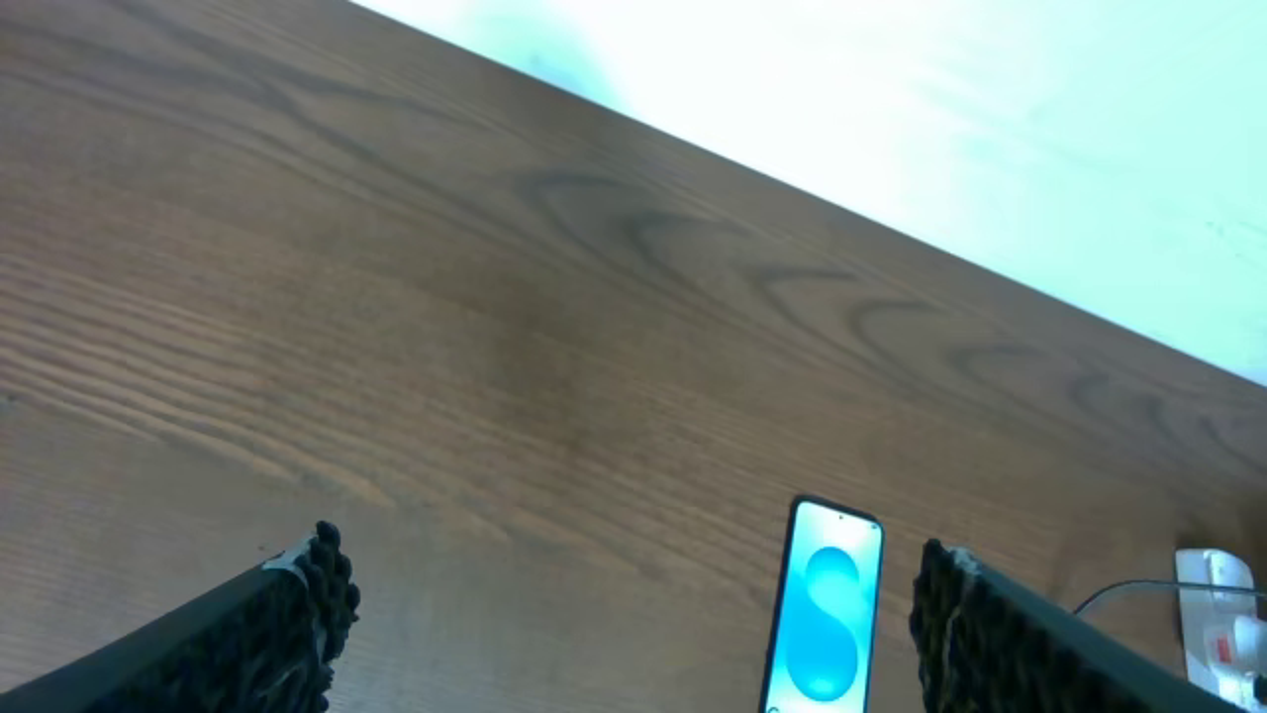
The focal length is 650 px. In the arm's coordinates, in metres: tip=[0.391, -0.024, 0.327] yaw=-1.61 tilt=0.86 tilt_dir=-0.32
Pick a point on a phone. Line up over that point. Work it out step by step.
Phone: at (834, 545)
Going straight down, the gripper lands at: (467, 594)
Error right in the image ≈ 0.256 m
Error up in the image ≈ 0.037 m
Image right, in the arm's axes = (cos(yaw), sin(yaw)) = (cos(-1.61), sin(-1.61)) = (-0.039, -0.999)
Image up, in the arm's axes = (-sin(yaw), cos(yaw)) = (0.999, -0.039)
Move = error right × image right + error up × image up = 0.256 × (-0.039, -0.999) + 0.037 × (0.999, -0.039) = (0.027, -0.257) m
Target = tip + move = (0.391, -0.024) + (0.027, -0.257) = (0.418, -0.281) m
Length of the move = √(0.027² + (-0.257)²) = 0.258 m
Lined up to begin with (within 0.02 m)? 0.258 ≥ 0.02, so no
